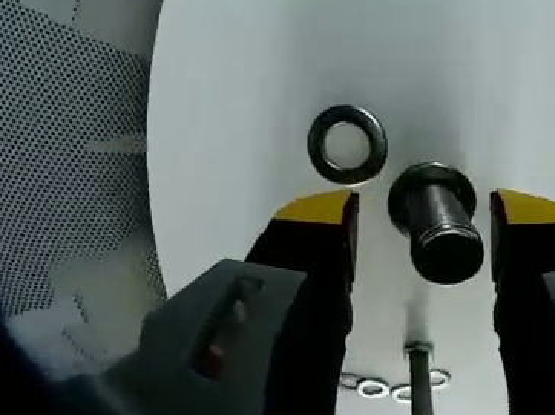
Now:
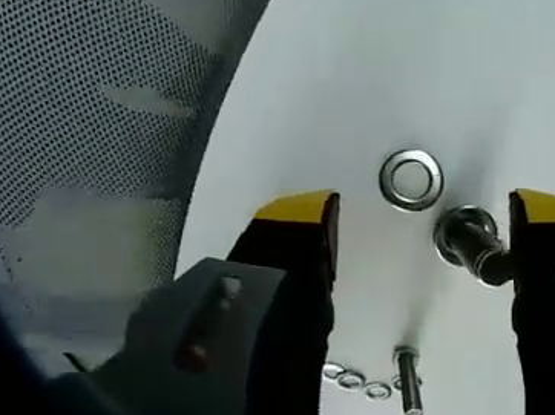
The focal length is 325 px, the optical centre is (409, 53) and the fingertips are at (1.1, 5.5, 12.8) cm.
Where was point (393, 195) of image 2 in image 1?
[326, 165]
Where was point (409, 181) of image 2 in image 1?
[344, 147]
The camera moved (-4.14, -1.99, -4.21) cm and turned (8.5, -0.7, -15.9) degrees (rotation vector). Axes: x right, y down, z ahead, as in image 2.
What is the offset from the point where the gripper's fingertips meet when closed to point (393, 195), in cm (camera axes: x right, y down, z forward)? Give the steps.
Match in image 1: (326, 165)
Lens distortion: small
Without the rotation = (326, 165) rotated by (-8.5, 0.7, 15.9) degrees = (290, 192)
Shift in x = 290 - 393 = -103 px
Pixels from centre = 290 - 409 = -119 px
Depth = (focal length × move right - pixels from centre × move ahead) / shift = (325 × (-4.14) - (-119) × (-4.21)) / (-103) = (-1345.5 - 500.99) / (-103) = -1846.49 / (-103) = 17.9 cm
Right of the camera ≈ -0.9 cm
Down from the camera ≈ 8.5 cm
Offset = (right, down, depth) - fingertips = (-0.9, 8.5, 17.9) - (1.1, 5.5, 12.8) = (-2.0, 3.0, 5.1) cm
Between the fingers? no
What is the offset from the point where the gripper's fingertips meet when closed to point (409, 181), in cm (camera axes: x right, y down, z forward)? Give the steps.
Match in image 1: (344, 147)
Lens distortion: small
Without the rotation = (344, 147) rotated by (-8.5, 0.7, 15.9) degrees = (314, 178)
Shift in x = 314 - 409 = -95 px
Pixels from centre = 314 - 409 = -95 px
Depth = (focal length × move right - pixels from centre × move ahead) / shift = (325 × (-4.14) - (-95) × (-4.21)) / (-95) = (-1345.5 - 399.95) / (-95) = -1745.45 / (-95) = 18.4 cm
Right of the camera ≈ 0.0 cm
Down from the camera ≈ 7.7 cm
Offset = (right, down, depth) - fingertips = (0.0, 7.7, 18.4) - (1.1, 5.5, 12.8) = (-1.1, 2.2, 5.6) cm
Between the fingers? no
